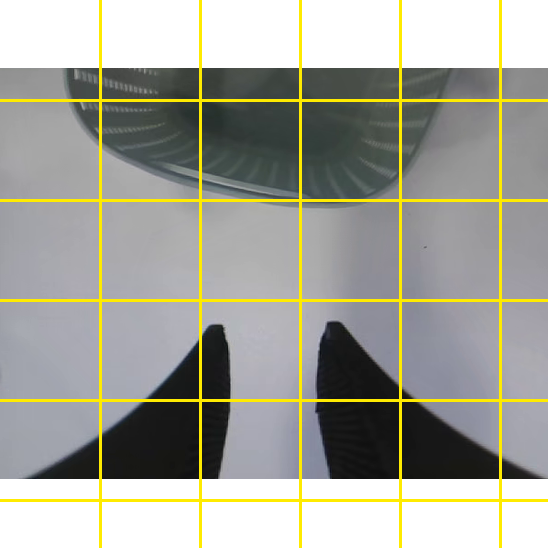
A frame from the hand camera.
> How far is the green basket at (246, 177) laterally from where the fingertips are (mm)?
left 9
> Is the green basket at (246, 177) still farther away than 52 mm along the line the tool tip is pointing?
Yes
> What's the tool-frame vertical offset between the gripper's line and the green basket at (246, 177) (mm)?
up 12
